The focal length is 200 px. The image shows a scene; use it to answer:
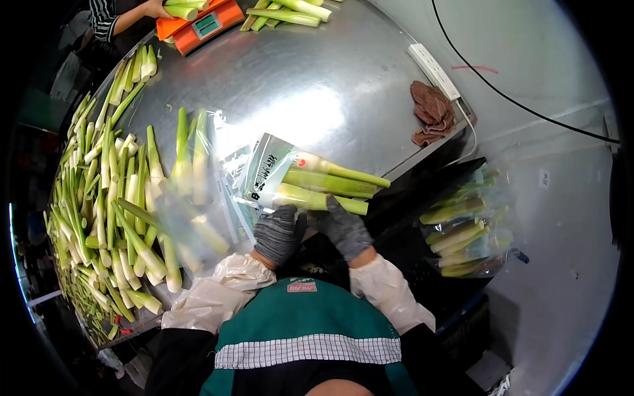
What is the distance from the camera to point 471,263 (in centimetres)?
51.1

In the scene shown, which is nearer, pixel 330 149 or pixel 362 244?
pixel 362 244

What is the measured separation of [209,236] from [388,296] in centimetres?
39.5

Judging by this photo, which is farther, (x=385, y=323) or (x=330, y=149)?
(x=330, y=149)

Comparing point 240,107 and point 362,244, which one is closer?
point 362,244

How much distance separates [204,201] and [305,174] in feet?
0.808

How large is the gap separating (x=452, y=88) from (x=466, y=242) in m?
0.479

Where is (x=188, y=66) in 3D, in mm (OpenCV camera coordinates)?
(-410, -426, 444)

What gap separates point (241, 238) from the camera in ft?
1.443

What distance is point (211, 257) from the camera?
41.8cm

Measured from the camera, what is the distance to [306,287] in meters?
0.273

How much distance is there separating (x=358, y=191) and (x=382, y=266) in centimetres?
16.1

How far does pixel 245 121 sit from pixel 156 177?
11.06 inches

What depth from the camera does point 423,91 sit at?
43.7cm

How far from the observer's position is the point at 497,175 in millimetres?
427

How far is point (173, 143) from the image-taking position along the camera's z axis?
1.446 feet

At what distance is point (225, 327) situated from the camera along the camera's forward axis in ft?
0.680

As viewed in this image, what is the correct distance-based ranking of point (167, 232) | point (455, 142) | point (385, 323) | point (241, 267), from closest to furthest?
point (385, 323) → point (241, 267) → point (167, 232) → point (455, 142)

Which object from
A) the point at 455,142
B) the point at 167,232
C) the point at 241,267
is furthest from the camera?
the point at 455,142

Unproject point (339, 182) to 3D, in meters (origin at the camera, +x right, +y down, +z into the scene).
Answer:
(0.045, -0.033, 0.404)

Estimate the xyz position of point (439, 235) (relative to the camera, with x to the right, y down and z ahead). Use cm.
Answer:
(43.4, 12.9, 61.9)

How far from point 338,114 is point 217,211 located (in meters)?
0.367

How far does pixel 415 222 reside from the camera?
0.672 meters
